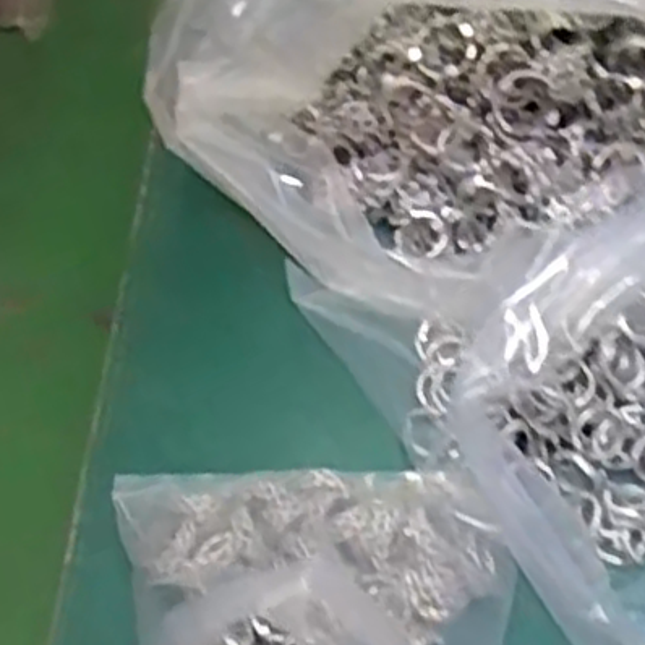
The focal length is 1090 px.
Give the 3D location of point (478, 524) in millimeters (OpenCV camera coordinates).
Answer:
(53, 68, 366)

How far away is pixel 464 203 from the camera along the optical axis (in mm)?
423

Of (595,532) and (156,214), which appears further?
(156,214)

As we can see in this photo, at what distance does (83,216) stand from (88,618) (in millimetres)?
1150

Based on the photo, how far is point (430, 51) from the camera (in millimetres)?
436

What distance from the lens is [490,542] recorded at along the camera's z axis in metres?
0.366

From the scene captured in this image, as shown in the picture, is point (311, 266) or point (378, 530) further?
point (311, 266)

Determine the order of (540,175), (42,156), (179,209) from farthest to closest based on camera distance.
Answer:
(42,156) → (179,209) → (540,175)

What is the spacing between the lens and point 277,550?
1.202ft

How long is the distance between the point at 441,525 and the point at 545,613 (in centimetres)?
4.4

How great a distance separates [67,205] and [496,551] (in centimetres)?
120.3

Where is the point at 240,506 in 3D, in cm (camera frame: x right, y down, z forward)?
(-2.8, 6.3, 37.4)

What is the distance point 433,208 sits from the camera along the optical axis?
1.390 ft

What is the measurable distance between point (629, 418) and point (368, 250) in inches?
4.46

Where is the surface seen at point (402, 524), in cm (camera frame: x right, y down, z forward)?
(2.7, 6.7, 36.5)

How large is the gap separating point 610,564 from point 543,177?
5.56 inches

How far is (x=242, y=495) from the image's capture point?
1.230ft

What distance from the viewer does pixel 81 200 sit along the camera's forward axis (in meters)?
1.473

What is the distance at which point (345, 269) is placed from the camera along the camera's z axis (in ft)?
1.338

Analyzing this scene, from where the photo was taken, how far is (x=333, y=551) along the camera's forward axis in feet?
1.191

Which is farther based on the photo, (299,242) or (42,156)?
(42,156)

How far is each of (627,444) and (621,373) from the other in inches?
1.03

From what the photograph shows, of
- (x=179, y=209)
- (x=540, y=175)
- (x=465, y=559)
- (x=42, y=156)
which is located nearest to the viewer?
(x=465, y=559)
